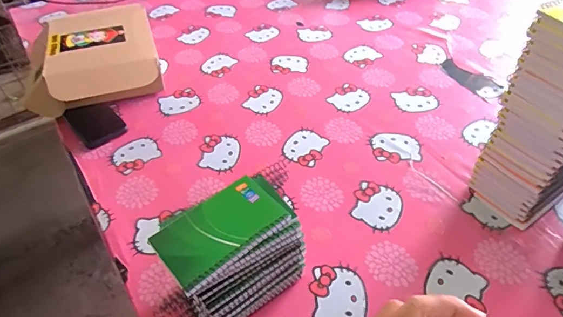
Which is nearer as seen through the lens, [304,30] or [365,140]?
[365,140]

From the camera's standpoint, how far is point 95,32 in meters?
0.881

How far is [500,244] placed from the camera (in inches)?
22.68

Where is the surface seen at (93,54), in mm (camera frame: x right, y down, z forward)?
(-371, -206, 829)

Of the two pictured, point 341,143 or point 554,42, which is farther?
point 341,143

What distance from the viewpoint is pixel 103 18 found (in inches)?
36.19

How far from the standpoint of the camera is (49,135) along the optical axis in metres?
1.376

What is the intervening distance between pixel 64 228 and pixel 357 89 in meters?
1.455

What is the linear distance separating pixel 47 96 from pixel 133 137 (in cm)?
16.6

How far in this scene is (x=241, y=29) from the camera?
3.321 feet

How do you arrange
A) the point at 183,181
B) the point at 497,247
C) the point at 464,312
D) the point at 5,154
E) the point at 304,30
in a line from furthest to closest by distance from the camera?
the point at 5,154 → the point at 304,30 → the point at 183,181 → the point at 497,247 → the point at 464,312

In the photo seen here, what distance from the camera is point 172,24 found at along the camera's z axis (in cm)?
105.9

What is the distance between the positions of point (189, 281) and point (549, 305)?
432mm

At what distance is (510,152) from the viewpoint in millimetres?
548

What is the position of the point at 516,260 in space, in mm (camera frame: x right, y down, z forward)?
(310, 134, 558)

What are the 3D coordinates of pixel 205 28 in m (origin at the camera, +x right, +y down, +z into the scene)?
(-0.188, -0.322, 1.035)

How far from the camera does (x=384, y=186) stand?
25.88 inches

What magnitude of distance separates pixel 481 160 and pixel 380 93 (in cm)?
27.7

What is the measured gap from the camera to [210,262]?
42.5 cm

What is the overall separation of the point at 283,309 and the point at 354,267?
0.110 m

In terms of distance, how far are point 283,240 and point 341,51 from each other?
1.904 feet

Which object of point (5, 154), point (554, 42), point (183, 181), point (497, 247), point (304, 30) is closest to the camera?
point (554, 42)

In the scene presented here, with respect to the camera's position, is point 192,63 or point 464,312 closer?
point 464,312
